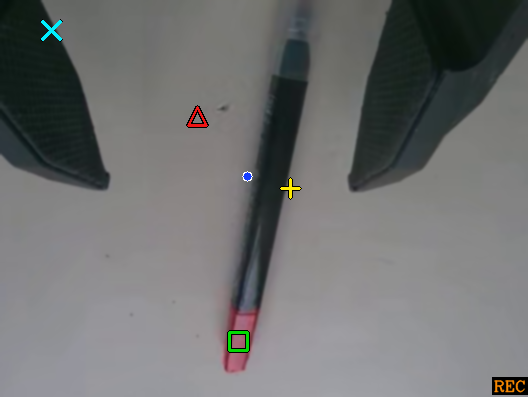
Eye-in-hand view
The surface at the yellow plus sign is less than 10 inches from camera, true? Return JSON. {"value": true}
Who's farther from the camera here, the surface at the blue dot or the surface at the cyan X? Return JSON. {"value": "surface at the blue dot"}
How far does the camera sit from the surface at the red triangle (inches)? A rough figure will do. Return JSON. {"value_in": 5}
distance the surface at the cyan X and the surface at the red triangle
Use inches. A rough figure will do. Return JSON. {"value_in": 2}
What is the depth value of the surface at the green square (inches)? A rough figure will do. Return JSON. {"value_in": 6}
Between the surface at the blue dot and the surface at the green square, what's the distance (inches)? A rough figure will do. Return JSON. {"value_in": 3}
